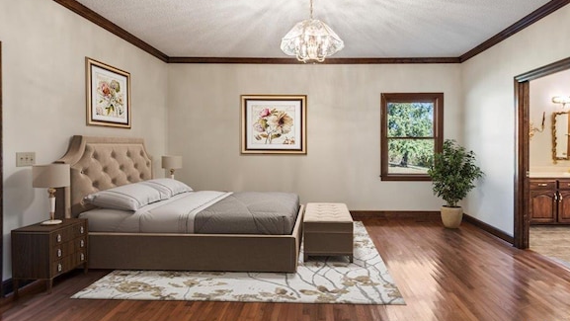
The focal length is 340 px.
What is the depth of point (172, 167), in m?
4.883
